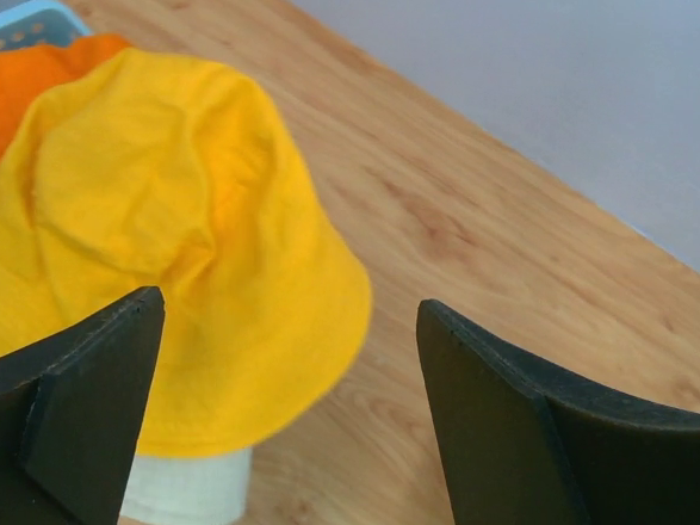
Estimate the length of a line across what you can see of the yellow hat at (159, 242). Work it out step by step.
Physical size ≈ 22.6 cm
Edges: (12, 142), (345, 369)
Size in the image = √((345 − 12)² + (369 − 142)²) = 403 px
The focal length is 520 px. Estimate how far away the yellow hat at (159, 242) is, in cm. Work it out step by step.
Depth = focal length × physical size ÷ size in the image = 520 × 22.6 ÷ 403 = 29.2 cm
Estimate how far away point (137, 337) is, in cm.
12.8
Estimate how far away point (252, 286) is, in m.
0.264
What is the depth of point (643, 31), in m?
0.414
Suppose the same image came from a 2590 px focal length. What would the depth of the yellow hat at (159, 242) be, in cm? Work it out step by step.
Depth = focal length × physical size ÷ size in the image = 2590 × 22.6 ÷ 403 = 145.2 cm
